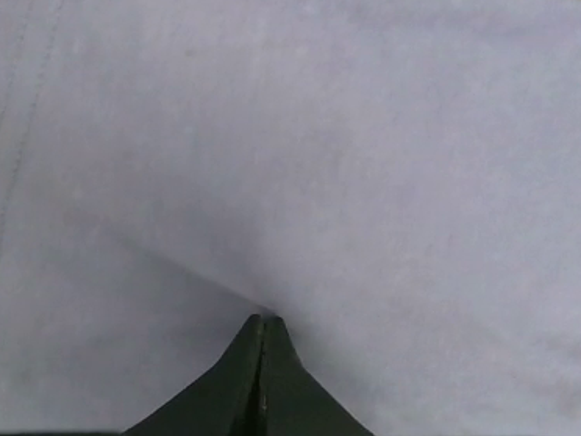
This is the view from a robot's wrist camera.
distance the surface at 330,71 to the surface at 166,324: 3.2 in.
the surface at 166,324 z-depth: 6.5 in.
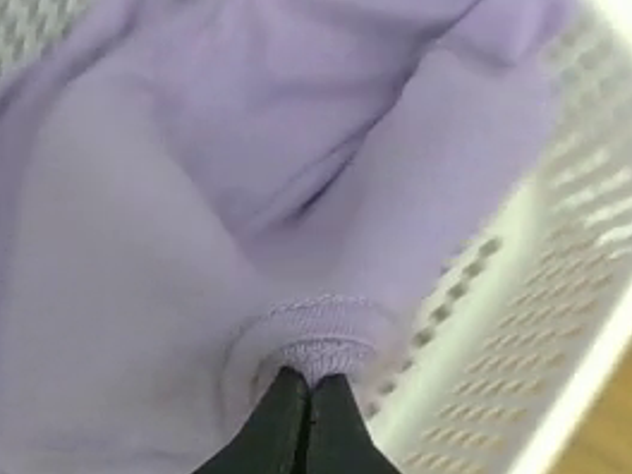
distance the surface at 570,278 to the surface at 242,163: 5.3 in.
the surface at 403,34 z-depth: 14.9 in.
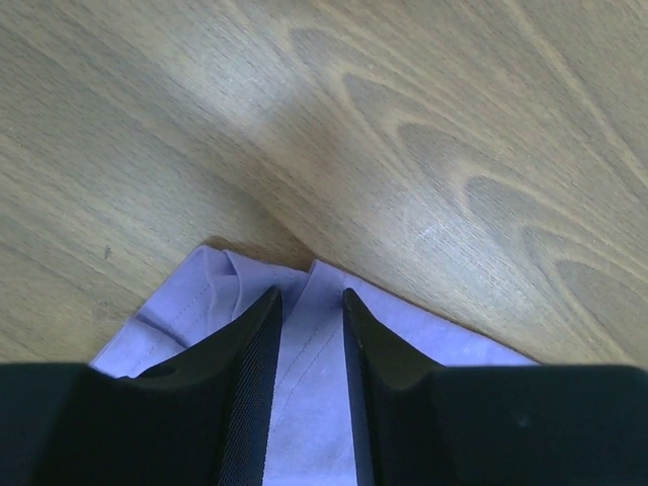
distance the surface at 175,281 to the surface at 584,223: 6.8 in.
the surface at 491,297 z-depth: 6.8 in.
